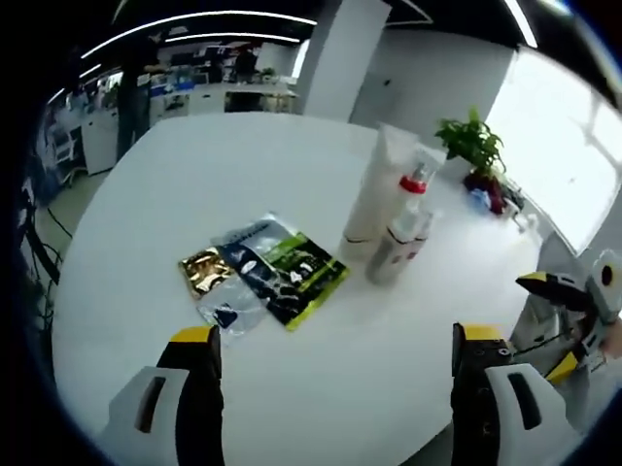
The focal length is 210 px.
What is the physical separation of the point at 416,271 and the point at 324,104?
2688 millimetres

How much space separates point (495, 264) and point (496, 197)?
0.511 meters

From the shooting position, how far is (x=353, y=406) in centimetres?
15.3

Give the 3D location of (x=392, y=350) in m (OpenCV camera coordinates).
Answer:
(0.072, 0.131, 0.208)

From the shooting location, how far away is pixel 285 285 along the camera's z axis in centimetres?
23.4

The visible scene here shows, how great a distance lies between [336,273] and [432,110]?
2718mm

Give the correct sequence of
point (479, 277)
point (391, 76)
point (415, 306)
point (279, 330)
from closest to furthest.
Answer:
1. point (279, 330)
2. point (415, 306)
3. point (479, 277)
4. point (391, 76)

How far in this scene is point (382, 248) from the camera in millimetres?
241

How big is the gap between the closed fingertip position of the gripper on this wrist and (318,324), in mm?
100

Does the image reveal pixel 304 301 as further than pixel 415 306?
No

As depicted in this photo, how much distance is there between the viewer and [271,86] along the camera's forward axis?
210.9 centimetres

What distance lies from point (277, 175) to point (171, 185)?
0.748 ft

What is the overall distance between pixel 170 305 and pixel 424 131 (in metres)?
2.866

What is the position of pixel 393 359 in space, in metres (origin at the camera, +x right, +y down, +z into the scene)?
(0.072, 0.139, 0.200)

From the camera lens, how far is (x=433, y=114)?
6.553ft

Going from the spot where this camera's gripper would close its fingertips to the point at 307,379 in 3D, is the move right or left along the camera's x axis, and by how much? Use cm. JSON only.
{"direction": "left", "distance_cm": 2.0}

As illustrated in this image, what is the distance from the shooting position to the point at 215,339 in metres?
0.087

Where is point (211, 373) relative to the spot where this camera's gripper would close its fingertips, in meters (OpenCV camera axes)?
(-0.047, 0.005, -0.063)

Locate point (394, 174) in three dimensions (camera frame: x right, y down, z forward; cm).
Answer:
(7.2, -7.3, 21.7)

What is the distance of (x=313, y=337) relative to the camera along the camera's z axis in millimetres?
201

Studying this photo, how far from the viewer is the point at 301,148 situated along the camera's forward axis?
562 mm

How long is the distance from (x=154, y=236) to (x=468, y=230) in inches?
28.13

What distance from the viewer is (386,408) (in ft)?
0.508

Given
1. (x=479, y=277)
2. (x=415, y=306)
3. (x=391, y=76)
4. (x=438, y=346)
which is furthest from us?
(x=391, y=76)

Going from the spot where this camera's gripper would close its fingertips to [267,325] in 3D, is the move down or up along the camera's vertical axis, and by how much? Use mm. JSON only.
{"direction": "down", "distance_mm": 41}

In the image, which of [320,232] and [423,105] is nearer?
[320,232]

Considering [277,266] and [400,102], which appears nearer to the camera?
[277,266]
